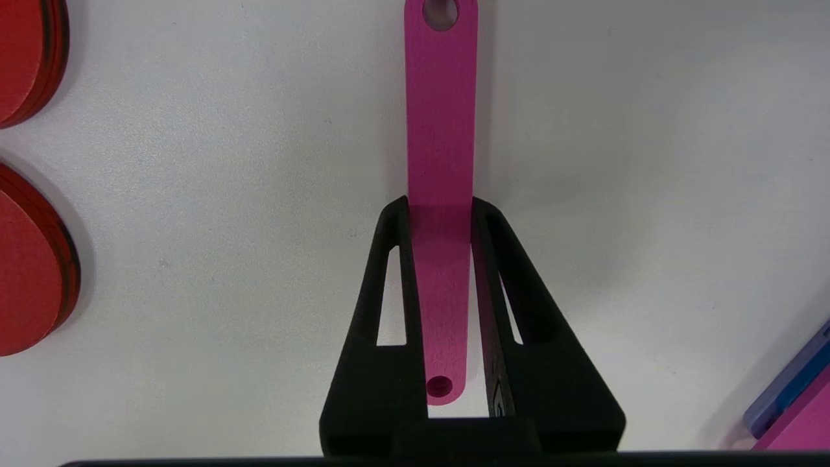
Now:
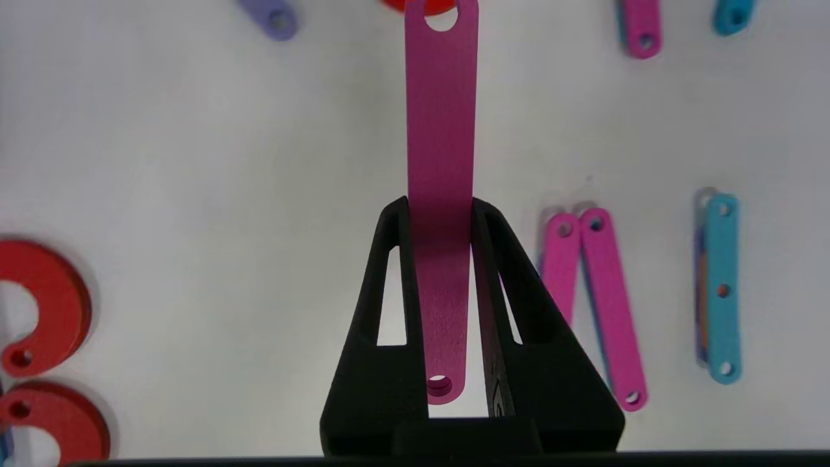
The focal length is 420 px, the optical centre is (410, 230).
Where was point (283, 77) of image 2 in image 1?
out of view
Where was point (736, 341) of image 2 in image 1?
out of view
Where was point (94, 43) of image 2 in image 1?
out of view
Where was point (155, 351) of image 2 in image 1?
[172, 162]
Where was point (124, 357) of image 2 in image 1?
[117, 154]
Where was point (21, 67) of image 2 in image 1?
out of view
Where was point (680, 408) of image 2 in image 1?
out of view
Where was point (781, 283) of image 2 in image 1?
out of view
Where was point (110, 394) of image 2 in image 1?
[88, 210]
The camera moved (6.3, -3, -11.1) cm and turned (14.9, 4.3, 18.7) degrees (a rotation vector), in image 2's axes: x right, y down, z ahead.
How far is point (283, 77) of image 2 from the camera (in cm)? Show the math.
Match in image 1: out of view, so can't triangulate
Depth by eye ≈ 22.1 cm
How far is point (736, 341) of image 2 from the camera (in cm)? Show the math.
Match in image 1: out of view, so can't triangulate
Depth by eye ≈ 26.0 cm
